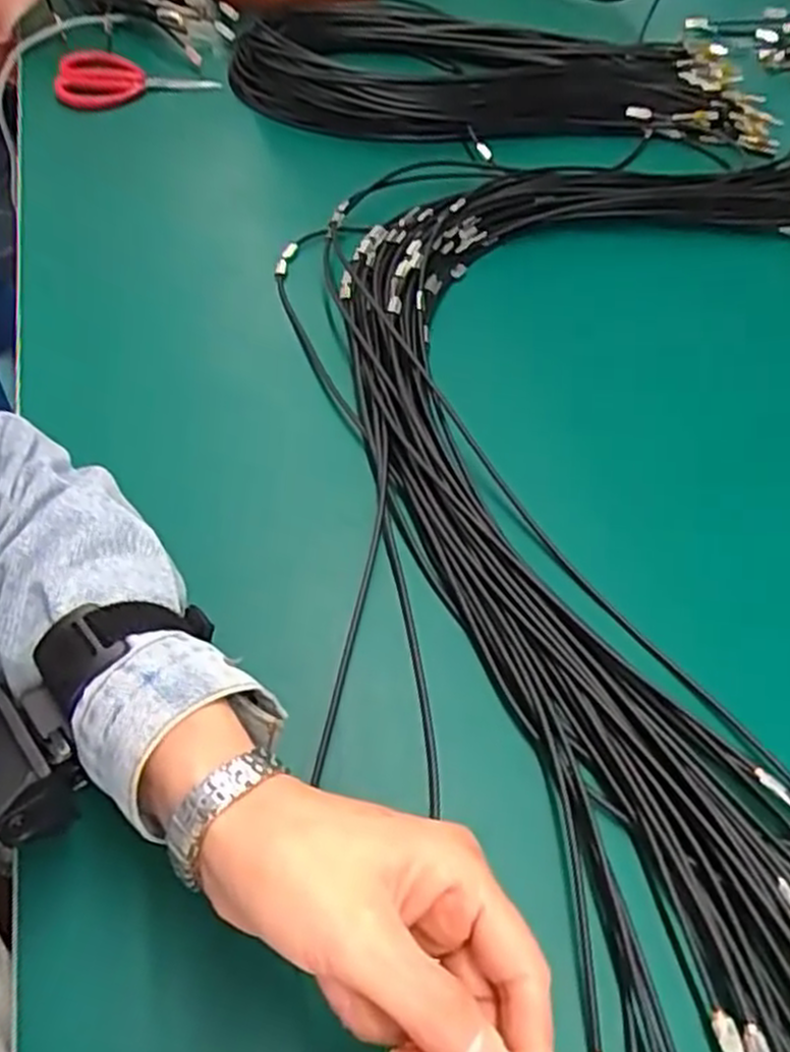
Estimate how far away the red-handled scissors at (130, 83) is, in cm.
73.0
